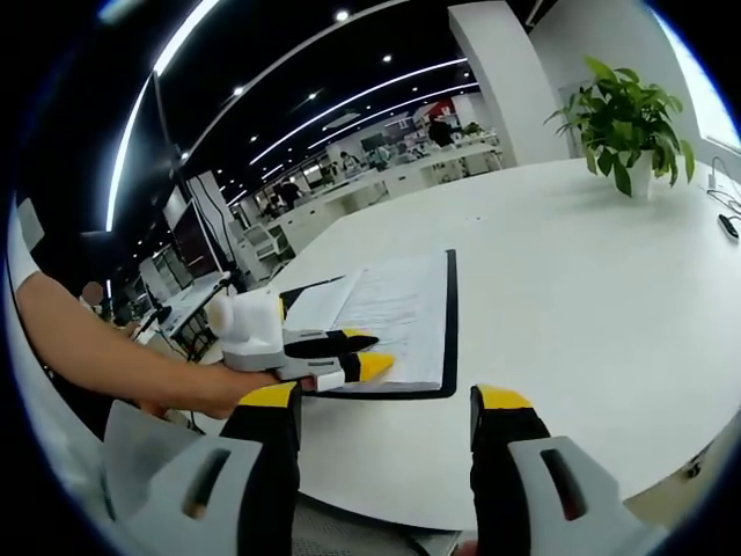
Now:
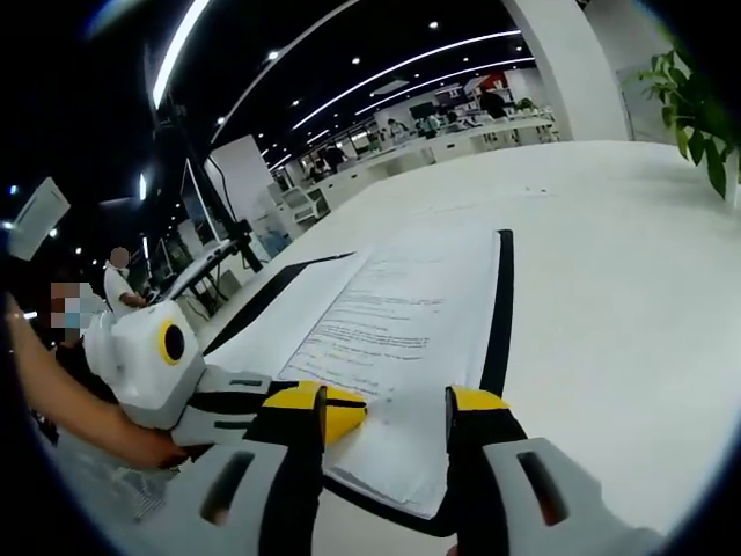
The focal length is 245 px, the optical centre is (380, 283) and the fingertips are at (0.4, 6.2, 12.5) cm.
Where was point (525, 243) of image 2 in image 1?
[467, 264]
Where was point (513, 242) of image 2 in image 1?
[456, 260]
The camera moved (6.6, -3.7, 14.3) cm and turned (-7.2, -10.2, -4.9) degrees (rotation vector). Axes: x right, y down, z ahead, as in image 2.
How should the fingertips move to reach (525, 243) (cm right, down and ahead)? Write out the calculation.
Match in image 1: (467, 264)
Lens distortion: too large to triangulate
Depth by eye ≈ 24.4 cm
Right of the camera ≈ 16.6 cm
Down from the camera ≈ -4.6 cm
From the fingertips = (right, down, depth) − fingertips = (16.6, -4.6, 24.4) − (0.4, 6.2, 12.5) = (16.2, -10.8, 11.9) cm
Between the fingers? no
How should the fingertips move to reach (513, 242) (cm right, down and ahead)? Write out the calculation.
Match in image 1: (456, 260)
Lens distortion: too large to triangulate
Depth by eye ≈ 25.6 cm
Right of the camera ≈ 15.7 cm
Down from the camera ≈ -4.8 cm
From the fingertips = (right, down, depth) − fingertips = (15.7, -4.8, 25.6) − (0.4, 6.2, 12.5) = (15.3, -11.0, 13.1) cm
Between the fingers? no
